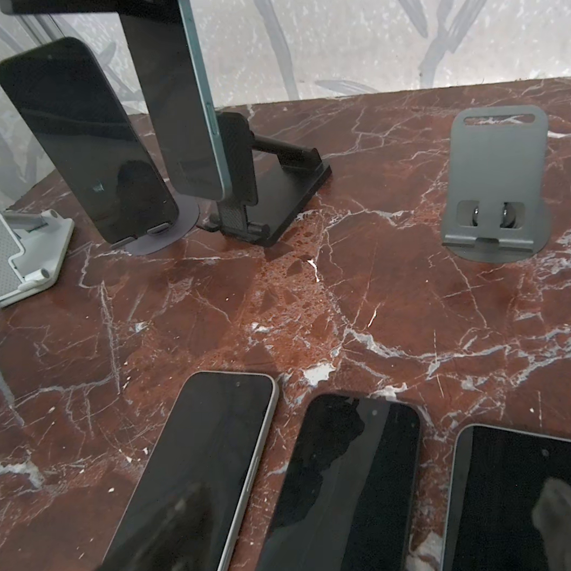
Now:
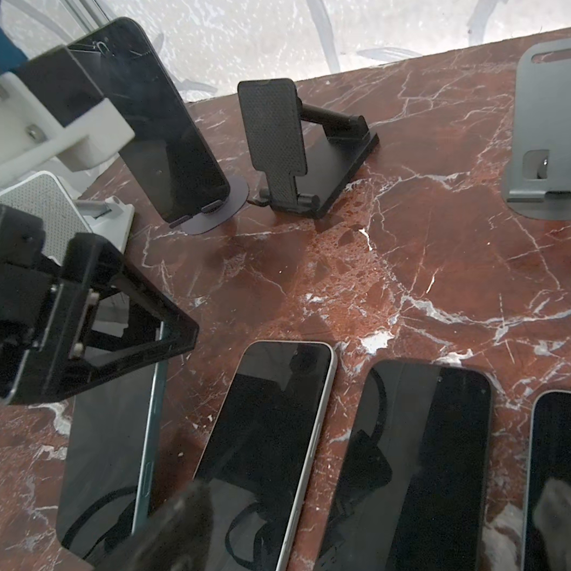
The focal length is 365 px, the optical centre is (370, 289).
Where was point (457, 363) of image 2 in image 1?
[393, 396]
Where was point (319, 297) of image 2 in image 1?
[264, 327]
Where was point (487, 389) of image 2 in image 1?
[416, 423]
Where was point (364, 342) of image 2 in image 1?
[306, 374]
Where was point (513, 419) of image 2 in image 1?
[439, 450]
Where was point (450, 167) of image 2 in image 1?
[396, 204]
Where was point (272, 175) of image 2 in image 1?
[223, 202]
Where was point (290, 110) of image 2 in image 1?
[241, 143]
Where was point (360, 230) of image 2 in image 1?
[309, 261]
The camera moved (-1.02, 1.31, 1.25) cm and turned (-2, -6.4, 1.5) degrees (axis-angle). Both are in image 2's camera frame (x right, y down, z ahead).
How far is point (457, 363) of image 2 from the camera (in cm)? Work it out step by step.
Same point in image 1: (393, 396)
Lens distortion: small, but non-square pixels can throw off triangulation
Depth by eye ≈ 21.0 cm
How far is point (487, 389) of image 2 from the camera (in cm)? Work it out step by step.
Same point in image 1: (416, 423)
Lens distortion: small, but non-square pixels can throw off triangulation
Depth by eye ≈ 18.9 cm
